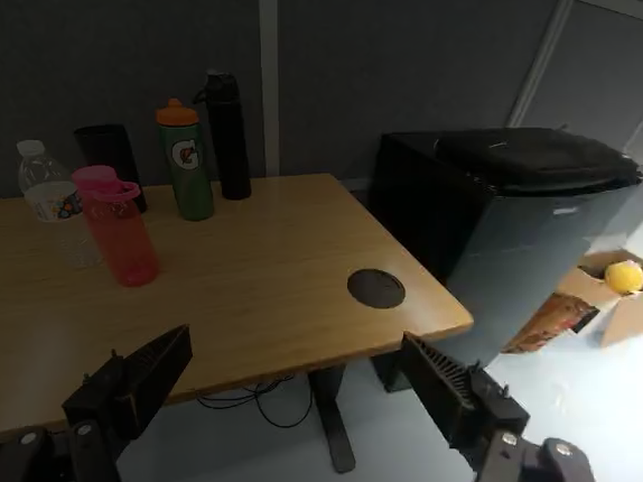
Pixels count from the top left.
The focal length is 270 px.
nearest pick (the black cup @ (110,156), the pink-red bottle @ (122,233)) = the pink-red bottle
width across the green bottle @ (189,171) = 6.5 centimetres
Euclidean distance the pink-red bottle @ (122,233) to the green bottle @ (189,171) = 21.2 centimetres
